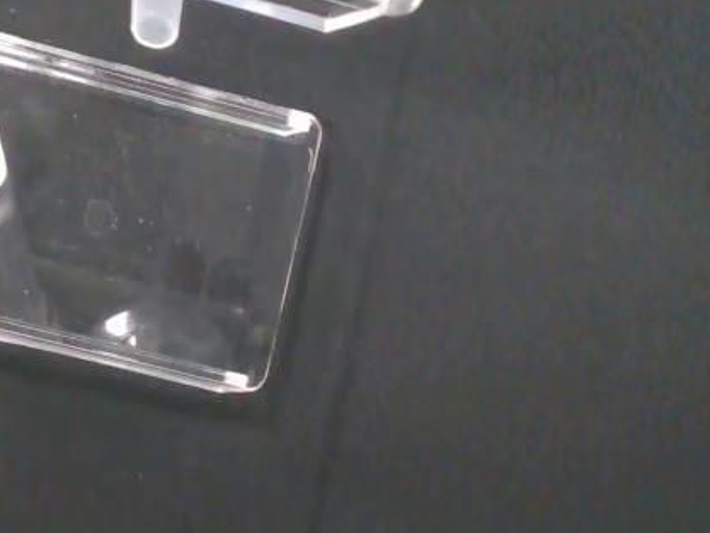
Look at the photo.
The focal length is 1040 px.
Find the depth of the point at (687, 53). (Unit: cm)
about 39 centimetres
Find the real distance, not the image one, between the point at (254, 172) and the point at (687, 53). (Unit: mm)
about 168 millimetres
